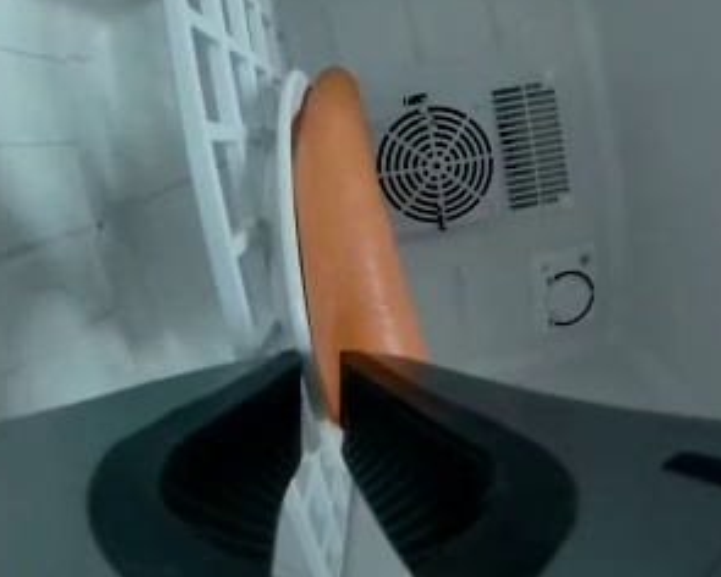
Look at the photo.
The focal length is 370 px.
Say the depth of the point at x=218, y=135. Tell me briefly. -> The point at x=218, y=135 sits about 4.1 inches away.
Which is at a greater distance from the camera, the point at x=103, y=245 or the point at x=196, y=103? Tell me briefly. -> The point at x=103, y=245 is further.
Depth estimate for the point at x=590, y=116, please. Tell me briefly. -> Maybe 8.9 inches.
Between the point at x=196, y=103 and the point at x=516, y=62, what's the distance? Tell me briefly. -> approx 8.9 inches
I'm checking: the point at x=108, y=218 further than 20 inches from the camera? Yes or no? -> no
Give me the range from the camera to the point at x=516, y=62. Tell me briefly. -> Depth: 8.3 inches.
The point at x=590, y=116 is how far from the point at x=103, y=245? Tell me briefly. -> Best guess: 14.4 inches.
